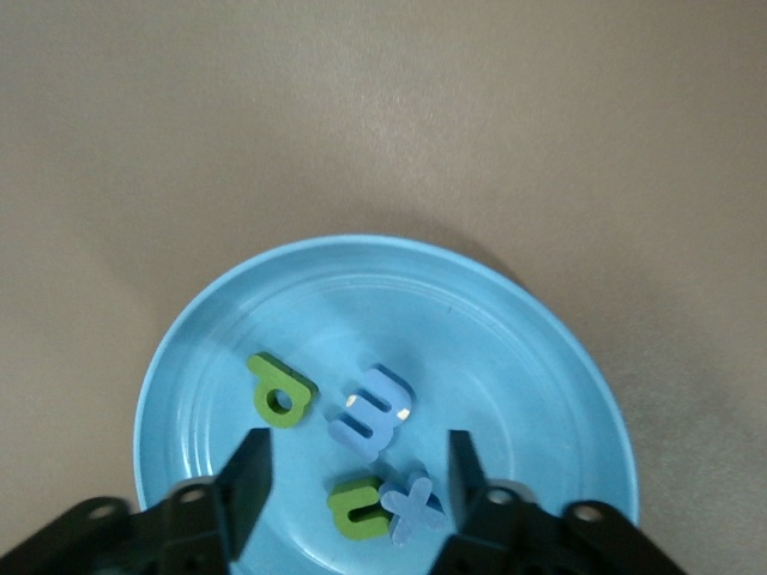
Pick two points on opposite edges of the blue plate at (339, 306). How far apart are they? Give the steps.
Real size ≈ 18.6 cm
Edge pixels: (138, 405), (615, 405)
Size in the image = 615 - 138 = 477 px
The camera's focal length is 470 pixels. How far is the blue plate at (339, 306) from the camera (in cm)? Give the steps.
Depth = focal length · real size / size in the image = 470 · 18.6 / 477 = 18.3 cm
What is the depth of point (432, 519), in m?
0.195
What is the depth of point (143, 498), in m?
0.199
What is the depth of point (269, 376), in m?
0.197
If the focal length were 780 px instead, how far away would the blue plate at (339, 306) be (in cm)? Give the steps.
Depth = focal length · real size / size in the image = 780 · 18.6 / 477 = 30.4 cm
